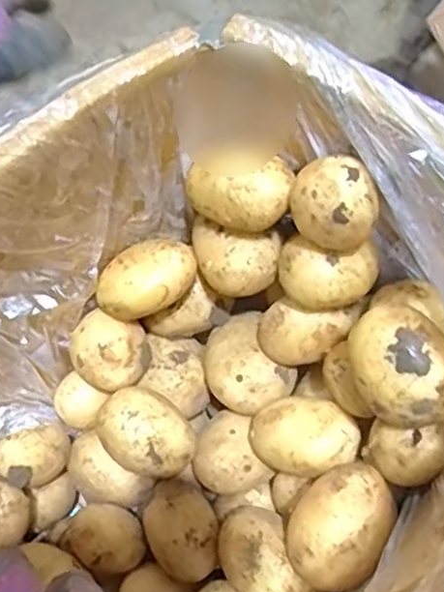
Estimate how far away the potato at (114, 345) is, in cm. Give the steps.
Edges: (99, 308), (99, 390)
Actual size ~ 7.3 cm
Size in the image = 390 - 308 = 82 px
Focal length ~ 630 px
Distance = focal length * actual size / size in the image = 630 * 7.3 / 82 = 56.1 cm
